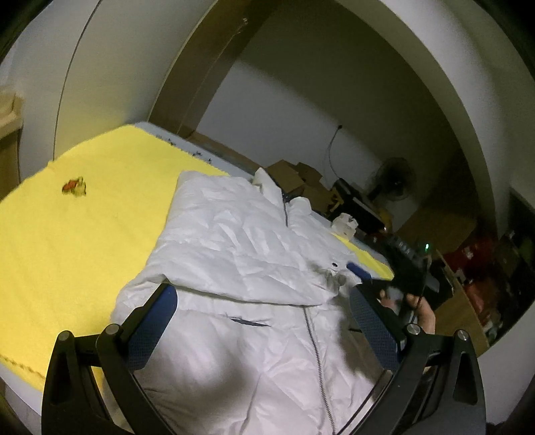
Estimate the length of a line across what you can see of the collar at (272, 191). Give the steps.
True size ≈ 13.3 cm
Edges: (254, 173), (283, 203)
Size in the image = √((283 - 254)² + (203 - 173)²) = 42 px
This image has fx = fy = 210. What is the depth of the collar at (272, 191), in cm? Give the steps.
Distance from the camera = focal length × true size / size in the image = 210 × 13.3 / 42 = 66.5 cm
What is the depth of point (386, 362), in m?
0.060
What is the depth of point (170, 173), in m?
0.460
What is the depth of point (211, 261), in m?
0.264
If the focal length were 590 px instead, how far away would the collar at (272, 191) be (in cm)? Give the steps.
Distance from the camera = focal length × true size / size in the image = 590 × 13.3 / 42 = 186.8 cm
